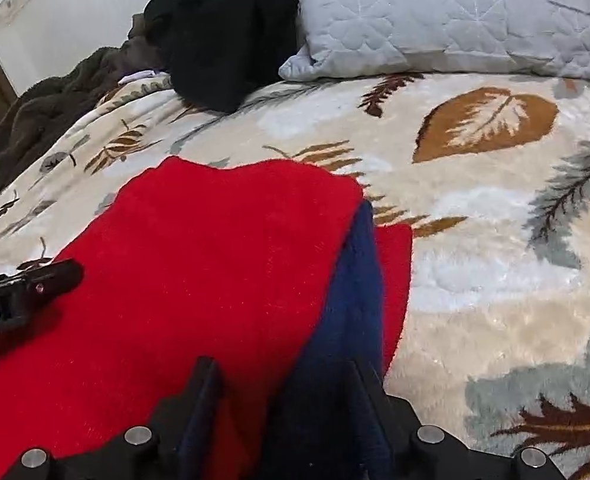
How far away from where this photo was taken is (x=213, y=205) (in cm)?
17.5

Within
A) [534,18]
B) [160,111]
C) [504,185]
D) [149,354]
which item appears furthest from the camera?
[160,111]

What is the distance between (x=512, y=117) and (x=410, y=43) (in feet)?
0.51

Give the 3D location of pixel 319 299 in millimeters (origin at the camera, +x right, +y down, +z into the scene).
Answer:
(9, 21, 127)

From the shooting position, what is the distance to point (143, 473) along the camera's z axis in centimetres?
6.0

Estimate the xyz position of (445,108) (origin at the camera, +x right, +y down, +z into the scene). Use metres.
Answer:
(0.139, -0.123, 0.301)

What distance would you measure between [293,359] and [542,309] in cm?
11.3

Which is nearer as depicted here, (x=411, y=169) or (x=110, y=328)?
(x=110, y=328)

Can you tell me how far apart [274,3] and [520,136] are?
341 millimetres

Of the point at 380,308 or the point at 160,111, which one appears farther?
the point at 160,111

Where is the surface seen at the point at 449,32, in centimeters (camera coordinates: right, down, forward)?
(17.3, -23.4, 33.2)

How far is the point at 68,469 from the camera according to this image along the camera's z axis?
0.06m

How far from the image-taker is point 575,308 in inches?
4.92

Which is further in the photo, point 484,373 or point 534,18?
point 534,18

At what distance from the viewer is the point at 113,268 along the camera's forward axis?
159mm

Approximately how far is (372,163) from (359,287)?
152mm

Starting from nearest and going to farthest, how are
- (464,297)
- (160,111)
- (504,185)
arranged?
(464,297)
(504,185)
(160,111)

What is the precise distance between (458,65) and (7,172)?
0.83 m

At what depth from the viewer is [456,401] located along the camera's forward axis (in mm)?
117

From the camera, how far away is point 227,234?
0.514ft

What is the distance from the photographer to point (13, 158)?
1.933 feet

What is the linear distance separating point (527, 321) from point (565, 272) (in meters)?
0.04

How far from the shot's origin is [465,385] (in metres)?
0.12
